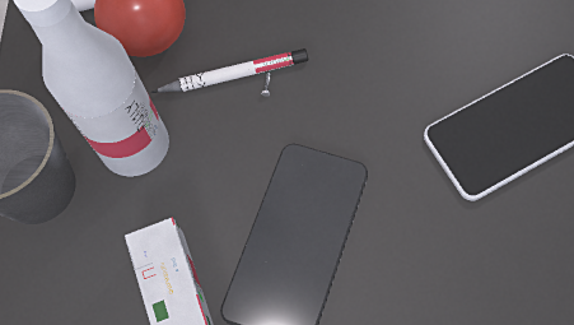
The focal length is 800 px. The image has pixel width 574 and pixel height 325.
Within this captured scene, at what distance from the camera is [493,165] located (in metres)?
0.668

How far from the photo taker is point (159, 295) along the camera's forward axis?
2.019 feet

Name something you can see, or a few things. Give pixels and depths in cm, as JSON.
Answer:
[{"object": "cup", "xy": [4, 157], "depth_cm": 69.7}, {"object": "phone", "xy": [295, 245], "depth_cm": 65.7}, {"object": "marker", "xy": [236, 72], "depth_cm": 72.0}, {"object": "bottle", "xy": [92, 79], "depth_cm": 56.3}]

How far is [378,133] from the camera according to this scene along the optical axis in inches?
27.45

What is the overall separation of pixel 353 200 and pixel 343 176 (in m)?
0.023

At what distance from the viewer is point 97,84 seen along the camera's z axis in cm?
56.7

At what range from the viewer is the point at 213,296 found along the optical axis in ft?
2.150

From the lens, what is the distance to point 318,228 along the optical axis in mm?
660

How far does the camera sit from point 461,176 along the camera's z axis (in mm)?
666

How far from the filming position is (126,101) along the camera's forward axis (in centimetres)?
60.1

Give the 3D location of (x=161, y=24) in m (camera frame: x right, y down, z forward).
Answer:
(-0.108, -0.118, 0.695)

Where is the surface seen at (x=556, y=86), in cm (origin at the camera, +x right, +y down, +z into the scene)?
(23.8, -6.7, 69.1)
